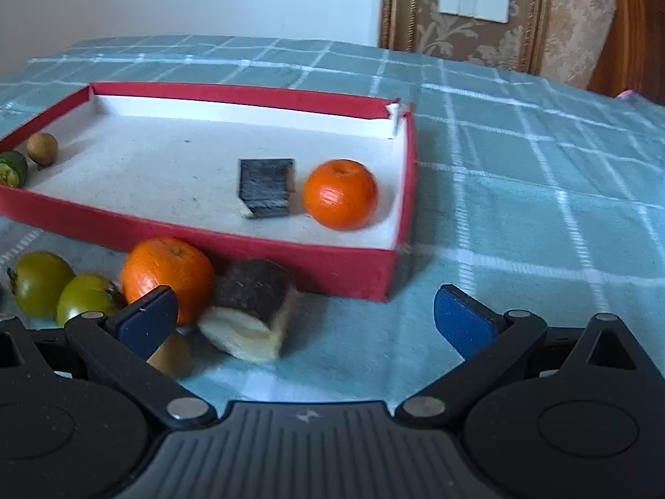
Query: Determine the physical width of the orange at (338, 195). Use mm. Roughly is fine. Use a full sentence.
Result: The span of the orange at (338, 195) from edge to edge is 43 mm.
Query: distance the blue-green checked cloth at (545, 207) and the dark sugarcane chunk at (246, 319)
Use mm. Roughly is fine. Use a full sentence.
Result: The direct distance between the blue-green checked cloth at (545, 207) and the dark sugarcane chunk at (246, 319) works out to 238 mm.
Query: Tell me how wide the dark sugarcane chunk at (246, 319) is. Use mm. Roughly is fine. Use a full sentence.
Result: Edge to edge, the dark sugarcane chunk at (246, 319) spans 32 mm.
